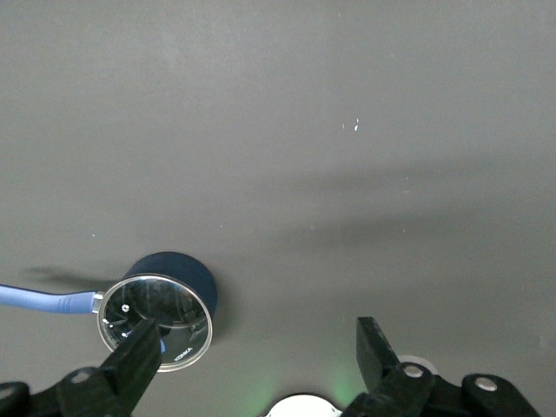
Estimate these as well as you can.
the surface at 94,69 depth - 0.458m
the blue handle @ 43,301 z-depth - 0.505m
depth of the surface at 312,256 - 0.552m
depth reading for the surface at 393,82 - 0.463m
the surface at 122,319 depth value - 0.506m
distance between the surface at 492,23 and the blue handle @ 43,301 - 0.745m
